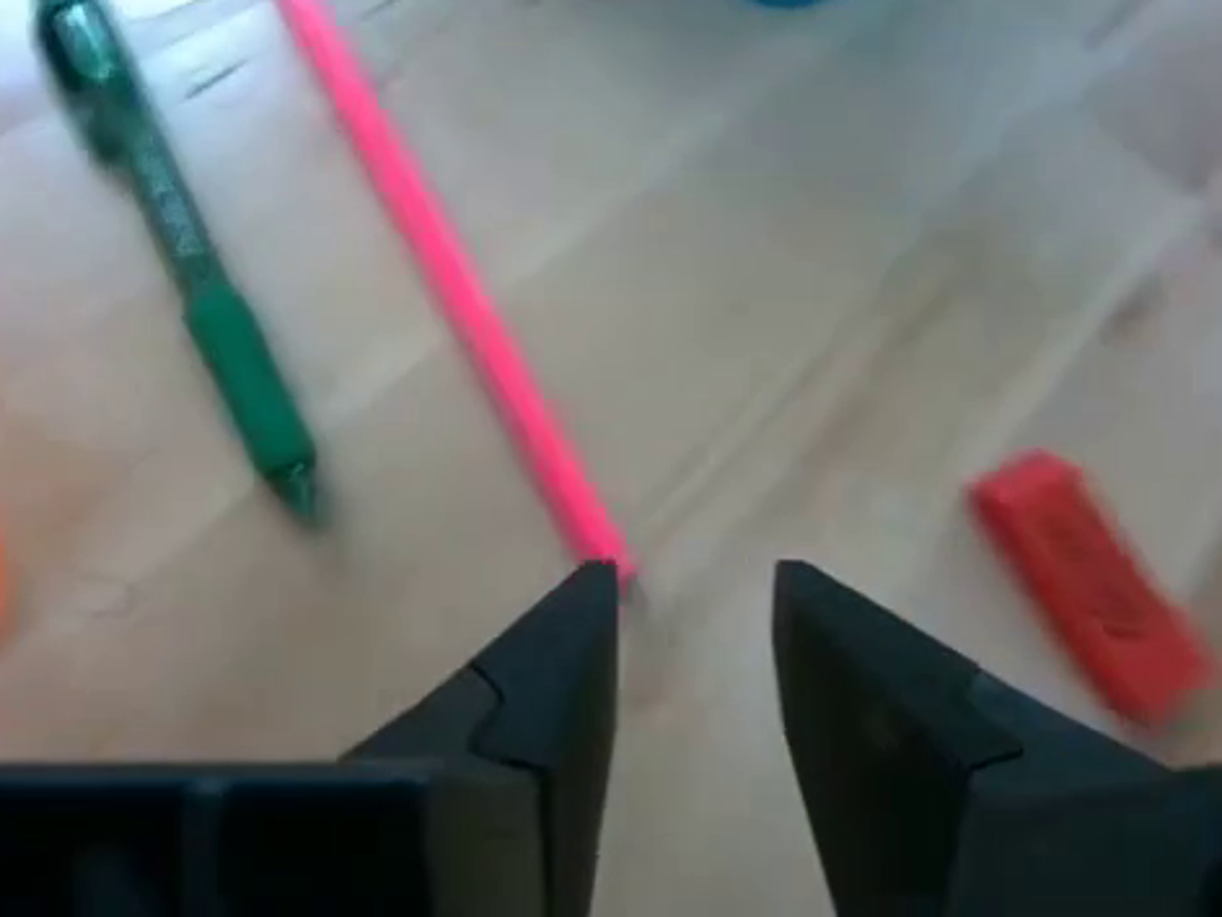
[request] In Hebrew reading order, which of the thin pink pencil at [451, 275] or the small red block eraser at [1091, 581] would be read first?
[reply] the small red block eraser
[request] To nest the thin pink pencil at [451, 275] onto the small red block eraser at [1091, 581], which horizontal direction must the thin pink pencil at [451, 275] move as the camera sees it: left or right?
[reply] right
